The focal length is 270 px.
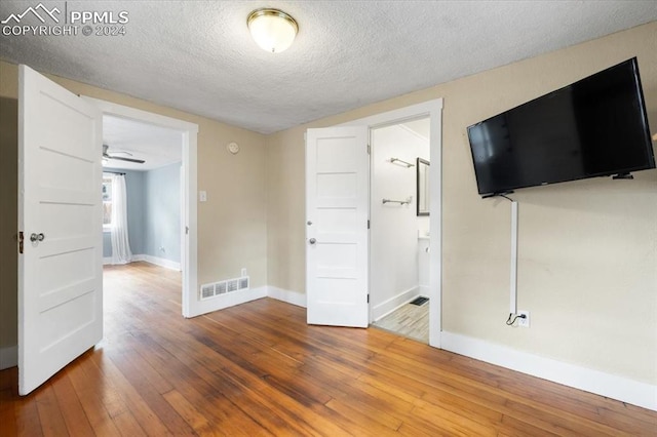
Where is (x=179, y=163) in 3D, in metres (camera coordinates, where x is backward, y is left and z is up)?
(-6.04, 3.31, 1.22)

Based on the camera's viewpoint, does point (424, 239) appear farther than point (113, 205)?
No

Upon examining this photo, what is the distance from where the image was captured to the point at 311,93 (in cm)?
254

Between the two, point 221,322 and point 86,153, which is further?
point 221,322

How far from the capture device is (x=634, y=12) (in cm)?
151

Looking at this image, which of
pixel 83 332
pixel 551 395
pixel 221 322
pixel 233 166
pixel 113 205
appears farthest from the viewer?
pixel 113 205

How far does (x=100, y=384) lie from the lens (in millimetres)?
1814

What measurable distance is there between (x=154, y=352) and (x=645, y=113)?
11.4 feet

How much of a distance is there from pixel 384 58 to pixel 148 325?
331 centimetres

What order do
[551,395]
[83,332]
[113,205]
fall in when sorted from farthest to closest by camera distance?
[113,205] → [83,332] → [551,395]

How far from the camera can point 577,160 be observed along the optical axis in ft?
5.11

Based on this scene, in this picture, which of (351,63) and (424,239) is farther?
(424,239)

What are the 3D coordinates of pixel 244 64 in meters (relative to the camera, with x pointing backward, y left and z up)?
(-2.02, 0.62, 1.15)

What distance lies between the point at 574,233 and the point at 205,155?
11.4 ft

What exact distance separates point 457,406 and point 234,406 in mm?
1320

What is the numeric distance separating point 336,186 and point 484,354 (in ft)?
6.35

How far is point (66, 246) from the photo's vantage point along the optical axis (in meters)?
2.01

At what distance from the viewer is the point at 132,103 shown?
8.56ft

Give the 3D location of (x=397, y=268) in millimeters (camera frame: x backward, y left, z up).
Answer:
(-3461, -881, -633)

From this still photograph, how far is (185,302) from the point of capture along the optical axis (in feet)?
9.95

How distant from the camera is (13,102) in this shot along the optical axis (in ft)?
6.63

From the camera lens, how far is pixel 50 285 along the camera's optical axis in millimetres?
1877

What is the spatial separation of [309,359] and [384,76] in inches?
92.5
